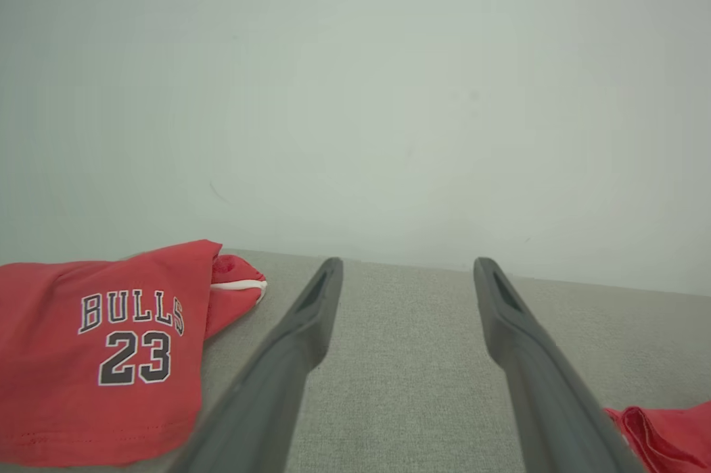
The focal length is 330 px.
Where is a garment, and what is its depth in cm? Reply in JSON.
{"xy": [93, 328], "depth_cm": 17.8}
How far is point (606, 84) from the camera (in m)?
0.52
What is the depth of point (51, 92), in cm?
45.6
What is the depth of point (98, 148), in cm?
49.7
